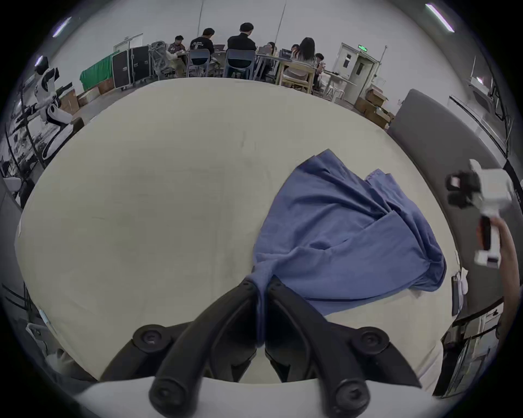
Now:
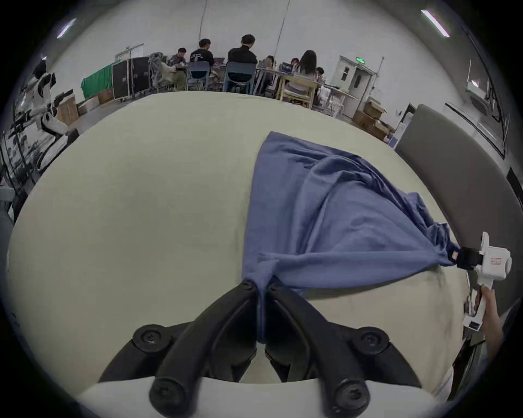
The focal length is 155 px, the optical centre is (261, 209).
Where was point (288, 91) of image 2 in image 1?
[287, 76]
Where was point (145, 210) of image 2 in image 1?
[162, 157]
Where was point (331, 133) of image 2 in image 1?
[318, 111]
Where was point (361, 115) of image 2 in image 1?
[363, 102]
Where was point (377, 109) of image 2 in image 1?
[379, 97]
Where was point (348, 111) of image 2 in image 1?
[349, 97]
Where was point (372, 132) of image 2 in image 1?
[373, 119]
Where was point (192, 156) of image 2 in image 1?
[196, 125]
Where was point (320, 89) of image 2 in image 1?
[320, 75]
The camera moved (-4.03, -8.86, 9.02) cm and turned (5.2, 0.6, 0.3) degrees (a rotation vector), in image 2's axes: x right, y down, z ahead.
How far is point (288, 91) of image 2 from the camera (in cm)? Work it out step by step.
Match in image 1: (287, 76)
Lens distortion: too large to triangulate
Estimated depth ≈ 200.5 cm
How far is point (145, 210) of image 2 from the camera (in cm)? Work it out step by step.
Match in image 1: (162, 157)
Lens distortion: too large to triangulate
Estimated depth ≈ 19.6 cm
